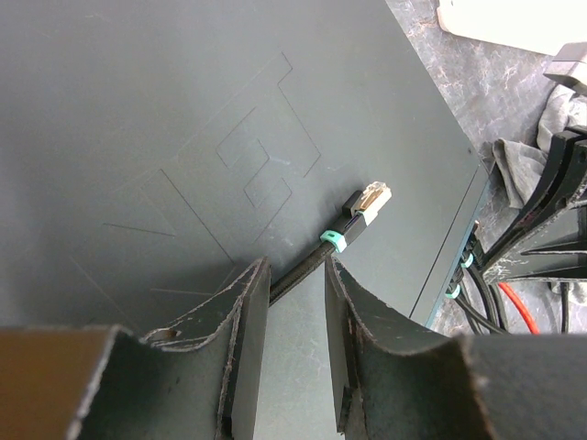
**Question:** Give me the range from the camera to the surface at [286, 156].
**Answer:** approx. 16.8 cm

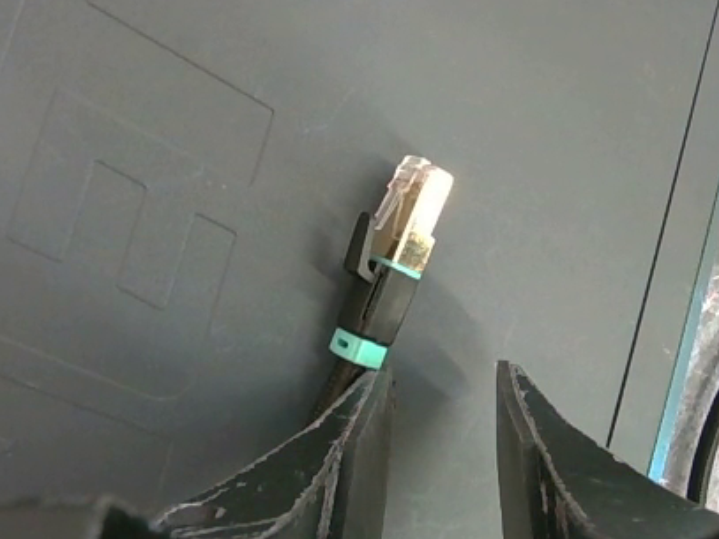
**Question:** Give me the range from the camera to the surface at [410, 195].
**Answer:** approx. 14.9 cm

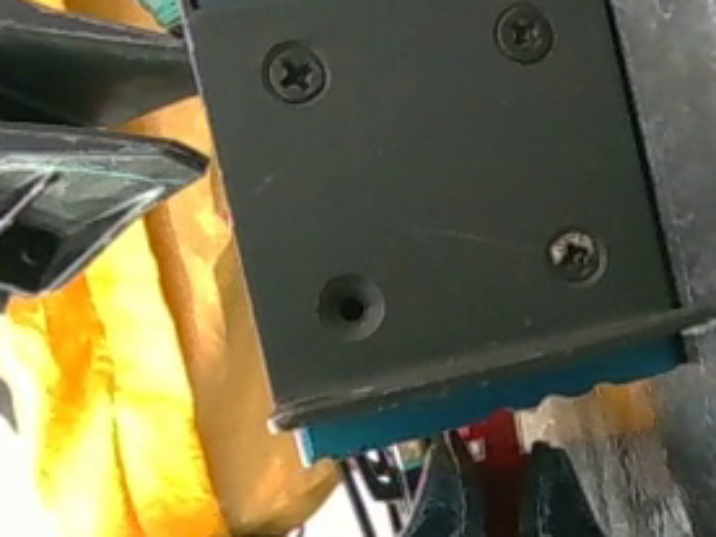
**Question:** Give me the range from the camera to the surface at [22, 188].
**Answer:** approx. 27.0 cm

